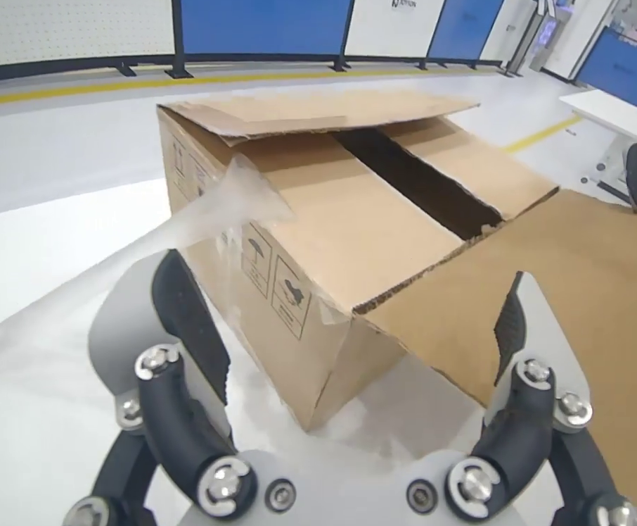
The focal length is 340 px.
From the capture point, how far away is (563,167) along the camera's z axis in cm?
249.6

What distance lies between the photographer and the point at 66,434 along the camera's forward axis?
9.95 inches

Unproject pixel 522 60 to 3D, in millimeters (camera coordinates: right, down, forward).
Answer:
(3335, -3357, 5079)

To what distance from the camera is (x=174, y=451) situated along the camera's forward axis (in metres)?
0.070

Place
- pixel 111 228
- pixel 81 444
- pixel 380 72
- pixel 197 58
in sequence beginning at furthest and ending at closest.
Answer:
pixel 380 72 > pixel 197 58 > pixel 111 228 > pixel 81 444

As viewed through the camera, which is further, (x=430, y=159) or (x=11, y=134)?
(x=11, y=134)

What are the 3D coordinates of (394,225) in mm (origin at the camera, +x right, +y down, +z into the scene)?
(52, -25, 225)

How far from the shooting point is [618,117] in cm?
124.5

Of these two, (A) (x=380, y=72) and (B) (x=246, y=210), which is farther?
(A) (x=380, y=72)

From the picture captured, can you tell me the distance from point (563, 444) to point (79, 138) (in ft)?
6.602

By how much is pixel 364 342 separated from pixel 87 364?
0.783 ft

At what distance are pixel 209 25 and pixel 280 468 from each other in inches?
107.29

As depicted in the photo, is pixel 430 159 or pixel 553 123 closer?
pixel 430 159

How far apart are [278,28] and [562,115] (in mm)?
3497

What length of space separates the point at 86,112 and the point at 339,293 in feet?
6.934

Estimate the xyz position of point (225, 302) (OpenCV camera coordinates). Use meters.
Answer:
(-0.084, 0.036, 0.315)

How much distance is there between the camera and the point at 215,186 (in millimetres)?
234

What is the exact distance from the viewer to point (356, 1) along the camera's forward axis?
108.11 inches

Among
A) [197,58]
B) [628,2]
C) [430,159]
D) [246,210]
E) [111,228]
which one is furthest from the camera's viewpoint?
[628,2]

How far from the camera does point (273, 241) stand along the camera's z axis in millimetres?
197

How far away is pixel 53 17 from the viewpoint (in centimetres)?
168.8

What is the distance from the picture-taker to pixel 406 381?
12.84 inches

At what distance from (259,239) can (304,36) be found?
305.5cm
